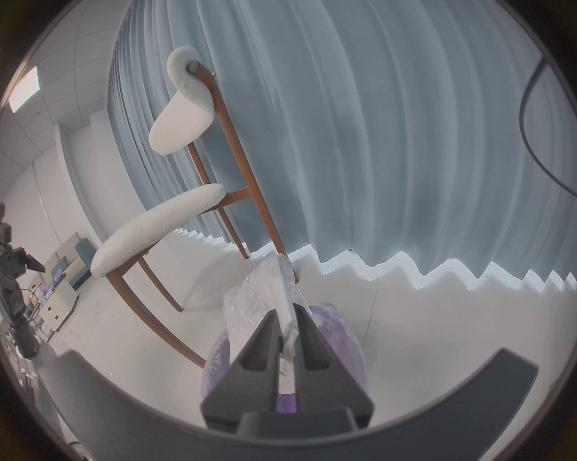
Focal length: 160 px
[request] Tell me the distance from the viewpoint to the surface at (411,254). In cm, please. Round it.
[reply] Roughly 46 centimeters
[request] Depth of the surface at (205,179) from the viewer? In cm, please. Round it.
[reply] Roughly 59 centimeters
[request] camera to the surface at (393,313) distance pls
In cm, please. Round it.
[reply] Roughly 38 centimeters
[request] Quick one: the surface at (350,307) or the surface at (333,90), which is farther out from the camera?
[reply] The surface at (350,307)
[request] distance camera the surface at (309,273)
In cm, please. Round it.
[reply] Roughly 63 centimeters
